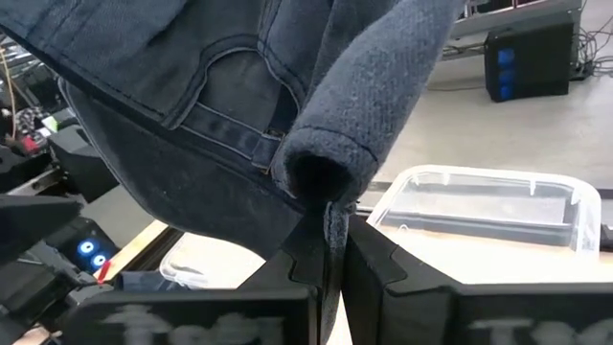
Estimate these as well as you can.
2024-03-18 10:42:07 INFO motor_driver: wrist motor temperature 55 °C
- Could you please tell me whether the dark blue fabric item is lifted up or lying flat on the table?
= Lifted up
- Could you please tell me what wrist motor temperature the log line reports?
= 55 °C
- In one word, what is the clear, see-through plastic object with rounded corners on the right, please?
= Container
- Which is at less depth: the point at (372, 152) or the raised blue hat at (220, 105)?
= point at (372, 152)
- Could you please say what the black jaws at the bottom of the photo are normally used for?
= They are used to grip and hold objects.
